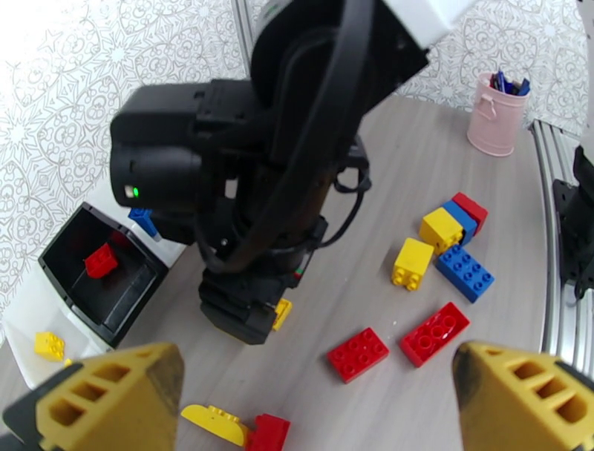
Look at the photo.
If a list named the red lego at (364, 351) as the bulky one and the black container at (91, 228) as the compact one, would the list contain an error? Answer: yes
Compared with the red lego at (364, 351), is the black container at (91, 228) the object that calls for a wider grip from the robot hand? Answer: yes
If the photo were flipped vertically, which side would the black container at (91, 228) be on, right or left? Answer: left
